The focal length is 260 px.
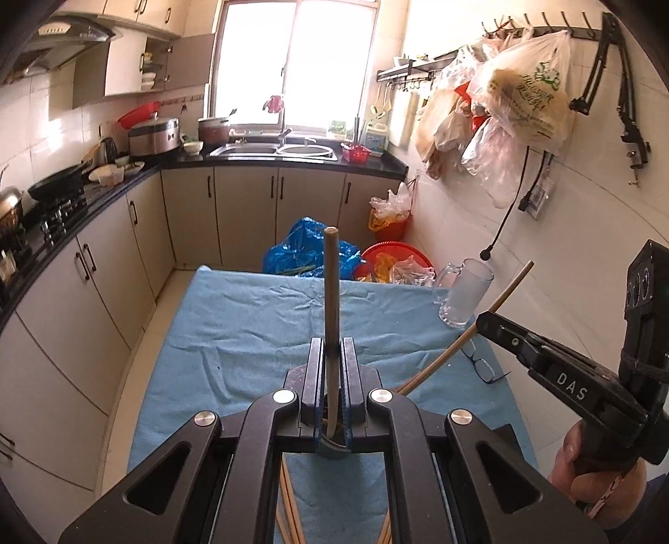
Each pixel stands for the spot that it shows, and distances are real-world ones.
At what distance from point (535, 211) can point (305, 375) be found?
0.70 m

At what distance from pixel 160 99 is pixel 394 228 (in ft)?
6.21

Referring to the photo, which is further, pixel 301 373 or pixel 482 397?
pixel 482 397

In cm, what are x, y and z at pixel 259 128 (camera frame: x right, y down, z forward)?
(-54.1, -111.8, 162.4)

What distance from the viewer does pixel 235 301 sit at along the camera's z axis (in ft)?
1.70

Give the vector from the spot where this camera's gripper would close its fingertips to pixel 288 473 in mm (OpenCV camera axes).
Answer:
(-60, 231, 145)

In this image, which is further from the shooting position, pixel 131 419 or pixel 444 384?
pixel 131 419

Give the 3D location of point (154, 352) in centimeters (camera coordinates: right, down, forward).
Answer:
(-94.2, 38.7, 108.7)

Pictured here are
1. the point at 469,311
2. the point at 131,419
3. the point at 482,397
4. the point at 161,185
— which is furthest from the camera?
the point at 161,185

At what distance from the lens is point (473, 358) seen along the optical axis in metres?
0.48

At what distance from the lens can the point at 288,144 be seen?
1557 mm

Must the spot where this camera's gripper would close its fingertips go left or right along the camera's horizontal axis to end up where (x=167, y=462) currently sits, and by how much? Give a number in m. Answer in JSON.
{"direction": "left", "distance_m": 0.044}

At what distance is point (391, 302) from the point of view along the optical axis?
594 millimetres

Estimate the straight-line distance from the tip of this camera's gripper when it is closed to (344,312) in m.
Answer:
0.42

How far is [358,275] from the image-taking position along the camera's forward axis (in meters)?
0.92

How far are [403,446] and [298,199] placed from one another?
4.711 feet

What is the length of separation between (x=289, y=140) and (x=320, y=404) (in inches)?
71.75

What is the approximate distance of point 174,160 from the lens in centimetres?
117.0

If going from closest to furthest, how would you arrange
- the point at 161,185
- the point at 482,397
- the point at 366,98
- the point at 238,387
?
the point at 238,387 < the point at 482,397 < the point at 161,185 < the point at 366,98

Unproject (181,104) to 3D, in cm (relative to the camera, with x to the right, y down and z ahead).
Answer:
(-108.9, -125.6, 129.7)

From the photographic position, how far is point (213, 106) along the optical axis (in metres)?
1.44

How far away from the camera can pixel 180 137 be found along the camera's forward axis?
1348 mm

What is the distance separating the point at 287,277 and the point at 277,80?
1.66 m

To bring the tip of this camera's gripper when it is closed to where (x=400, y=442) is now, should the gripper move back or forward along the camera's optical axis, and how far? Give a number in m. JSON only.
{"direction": "back", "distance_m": 0.072}

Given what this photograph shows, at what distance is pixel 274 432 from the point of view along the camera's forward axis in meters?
0.06

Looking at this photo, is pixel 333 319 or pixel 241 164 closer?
pixel 333 319

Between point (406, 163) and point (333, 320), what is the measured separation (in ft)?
4.78
